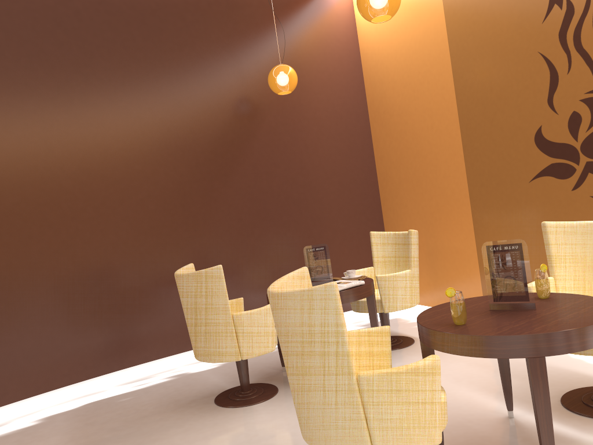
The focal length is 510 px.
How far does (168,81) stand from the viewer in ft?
16.8

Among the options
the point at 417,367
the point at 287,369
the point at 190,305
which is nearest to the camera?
the point at 417,367

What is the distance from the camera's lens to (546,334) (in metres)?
2.01

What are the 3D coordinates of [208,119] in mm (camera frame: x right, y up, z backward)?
(-909, 1065, -5319)

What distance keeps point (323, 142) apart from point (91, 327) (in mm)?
3128

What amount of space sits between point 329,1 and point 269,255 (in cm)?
306

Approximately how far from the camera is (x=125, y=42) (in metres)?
4.93

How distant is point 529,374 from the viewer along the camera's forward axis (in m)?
2.06

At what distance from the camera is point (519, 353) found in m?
2.03

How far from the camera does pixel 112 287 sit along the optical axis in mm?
4703

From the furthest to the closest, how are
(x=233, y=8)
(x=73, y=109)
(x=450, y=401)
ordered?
(x=233, y=8) → (x=73, y=109) → (x=450, y=401)

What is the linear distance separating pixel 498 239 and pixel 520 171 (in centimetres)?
64

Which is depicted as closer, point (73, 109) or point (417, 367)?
point (417, 367)

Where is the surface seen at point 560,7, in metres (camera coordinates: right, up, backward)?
(1.88, 1.54, -3.67)

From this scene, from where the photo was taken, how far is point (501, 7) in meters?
4.14

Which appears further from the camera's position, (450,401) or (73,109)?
(73,109)

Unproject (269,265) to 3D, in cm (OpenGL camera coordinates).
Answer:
(-29, -47, -555)

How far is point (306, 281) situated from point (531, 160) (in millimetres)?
2553

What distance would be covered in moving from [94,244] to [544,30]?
161 inches

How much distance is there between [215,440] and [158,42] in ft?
12.5

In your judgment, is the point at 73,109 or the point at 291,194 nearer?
the point at 73,109

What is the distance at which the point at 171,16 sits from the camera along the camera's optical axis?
5.19 m

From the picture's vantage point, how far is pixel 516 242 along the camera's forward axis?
7.93 feet
